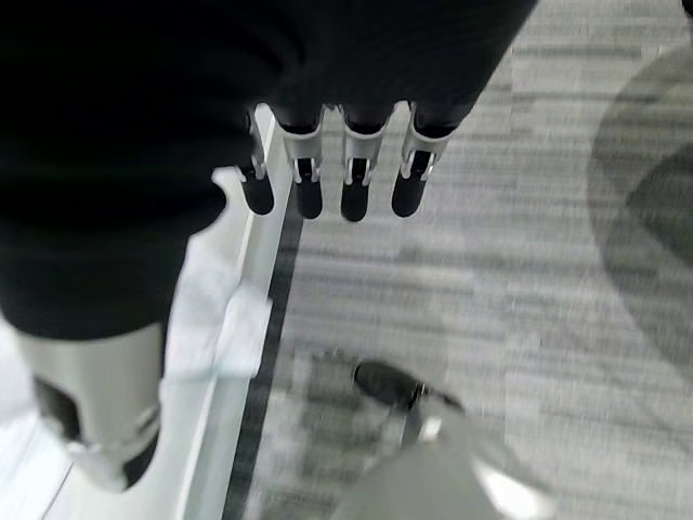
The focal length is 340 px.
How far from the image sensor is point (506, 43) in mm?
66

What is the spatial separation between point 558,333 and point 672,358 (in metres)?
0.17

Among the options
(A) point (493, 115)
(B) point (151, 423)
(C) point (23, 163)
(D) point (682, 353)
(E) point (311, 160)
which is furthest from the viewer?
(A) point (493, 115)

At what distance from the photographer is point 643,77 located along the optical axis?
0.66 metres

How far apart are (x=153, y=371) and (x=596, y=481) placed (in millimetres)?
709

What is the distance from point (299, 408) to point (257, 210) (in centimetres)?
53.0

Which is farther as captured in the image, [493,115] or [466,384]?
[493,115]

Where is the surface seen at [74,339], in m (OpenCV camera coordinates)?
(-0.042, 0.010, 0.056)

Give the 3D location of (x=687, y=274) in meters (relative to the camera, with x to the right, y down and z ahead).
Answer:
(0.605, -0.004, 0.570)

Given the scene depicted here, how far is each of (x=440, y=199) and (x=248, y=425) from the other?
56.7 centimetres

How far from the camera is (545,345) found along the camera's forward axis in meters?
0.58

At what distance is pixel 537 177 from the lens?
65.1 centimetres

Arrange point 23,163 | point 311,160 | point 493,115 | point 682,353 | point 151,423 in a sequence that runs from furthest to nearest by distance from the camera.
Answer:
point 493,115
point 682,353
point 311,160
point 151,423
point 23,163

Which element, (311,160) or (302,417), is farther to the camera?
(302,417)

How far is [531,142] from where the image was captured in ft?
2.20

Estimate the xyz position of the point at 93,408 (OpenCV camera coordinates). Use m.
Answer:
(-0.043, 0.024, 0.063)

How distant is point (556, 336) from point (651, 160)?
378 mm

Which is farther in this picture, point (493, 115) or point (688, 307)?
point (493, 115)

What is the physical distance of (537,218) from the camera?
633 mm

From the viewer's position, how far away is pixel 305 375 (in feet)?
2.11

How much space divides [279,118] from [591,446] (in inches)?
26.92

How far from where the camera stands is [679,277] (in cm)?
57.2

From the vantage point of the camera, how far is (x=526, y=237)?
627 mm
